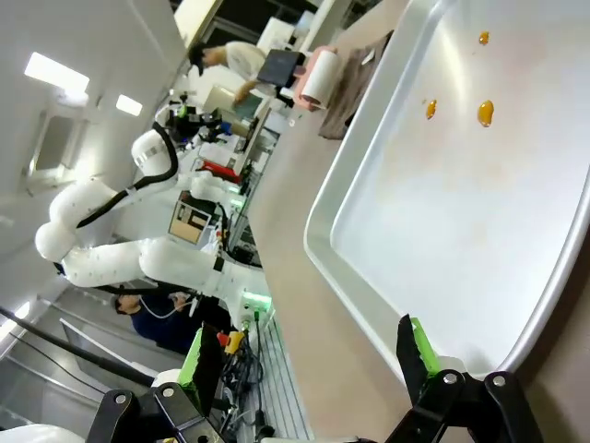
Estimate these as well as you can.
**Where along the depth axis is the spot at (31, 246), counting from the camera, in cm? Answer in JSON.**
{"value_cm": 265.4}

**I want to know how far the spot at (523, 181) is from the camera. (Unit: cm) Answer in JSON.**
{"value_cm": 15.2}

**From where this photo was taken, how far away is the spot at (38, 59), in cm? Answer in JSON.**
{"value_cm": 168.1}

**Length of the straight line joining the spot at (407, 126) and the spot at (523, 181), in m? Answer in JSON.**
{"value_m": 0.164}

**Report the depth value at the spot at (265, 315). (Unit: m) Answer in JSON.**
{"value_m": 0.908}

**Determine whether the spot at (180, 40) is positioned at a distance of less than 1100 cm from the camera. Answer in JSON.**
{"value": true}

